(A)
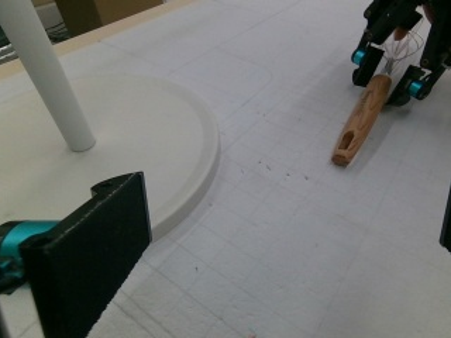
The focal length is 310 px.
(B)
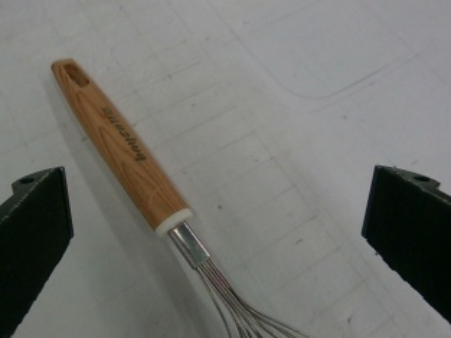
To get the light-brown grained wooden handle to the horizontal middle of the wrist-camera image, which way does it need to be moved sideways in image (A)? left
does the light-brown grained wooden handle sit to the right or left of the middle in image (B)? left
